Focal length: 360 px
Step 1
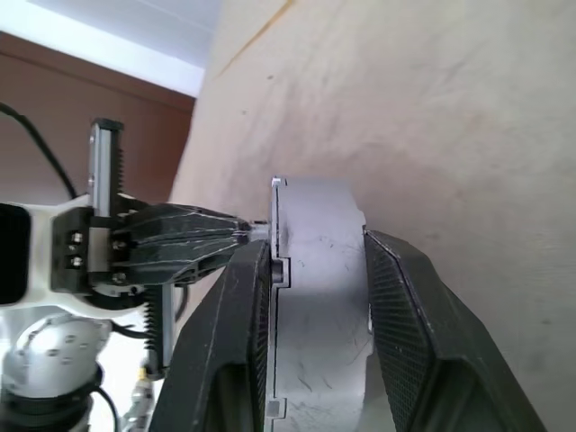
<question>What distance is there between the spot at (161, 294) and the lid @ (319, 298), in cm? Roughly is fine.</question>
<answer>Straight line: 9 centimetres.</answer>
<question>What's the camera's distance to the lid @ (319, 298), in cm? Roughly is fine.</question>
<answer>9 centimetres, roughly.</answer>
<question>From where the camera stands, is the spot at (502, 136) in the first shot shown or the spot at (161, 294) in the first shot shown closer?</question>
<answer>It's the spot at (502, 136) in the first shot shown.</answer>
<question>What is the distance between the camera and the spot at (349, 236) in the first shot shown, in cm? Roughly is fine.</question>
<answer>Depth: 10 centimetres.</answer>
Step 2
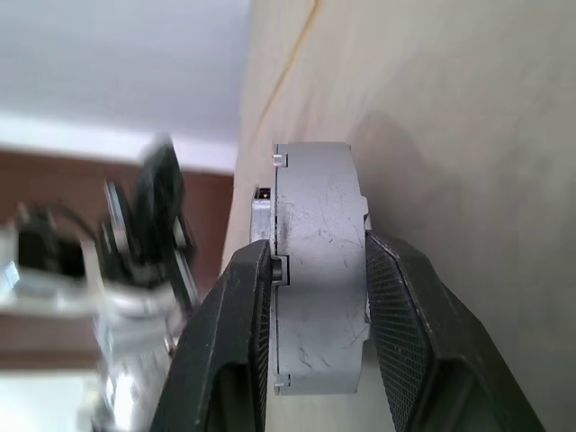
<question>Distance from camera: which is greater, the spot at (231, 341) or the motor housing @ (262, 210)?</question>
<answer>The motor housing @ (262, 210) lies farther out.</answer>
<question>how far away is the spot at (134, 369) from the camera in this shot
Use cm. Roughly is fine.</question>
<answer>I'd say 27 centimetres.</answer>
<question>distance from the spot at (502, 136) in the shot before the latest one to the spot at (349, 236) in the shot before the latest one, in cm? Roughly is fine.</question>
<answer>Around 5 centimetres, point to point.</answer>
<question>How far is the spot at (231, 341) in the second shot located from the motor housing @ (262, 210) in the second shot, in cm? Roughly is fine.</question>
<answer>My estimate is 5 centimetres.</answer>
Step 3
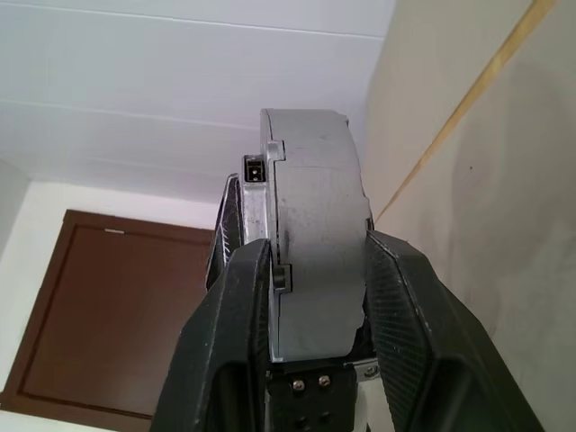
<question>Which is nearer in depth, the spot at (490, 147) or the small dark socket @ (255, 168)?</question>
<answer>The small dark socket @ (255, 168) is in front.</answer>
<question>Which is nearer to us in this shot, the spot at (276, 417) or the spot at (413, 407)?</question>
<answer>Looks like the spot at (413, 407).</answer>
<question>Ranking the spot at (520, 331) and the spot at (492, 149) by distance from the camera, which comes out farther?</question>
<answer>The spot at (492, 149), by depth.</answer>
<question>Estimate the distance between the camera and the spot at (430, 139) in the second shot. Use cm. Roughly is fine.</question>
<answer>Its depth is about 12 centimetres.</answer>
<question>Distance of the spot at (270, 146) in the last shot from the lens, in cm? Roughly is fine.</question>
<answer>11 centimetres or so.</answer>
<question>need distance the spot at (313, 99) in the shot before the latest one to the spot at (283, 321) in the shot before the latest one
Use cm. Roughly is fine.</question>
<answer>Close to 21 centimetres.</answer>
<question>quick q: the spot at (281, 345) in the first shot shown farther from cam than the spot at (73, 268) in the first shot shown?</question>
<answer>nope</answer>
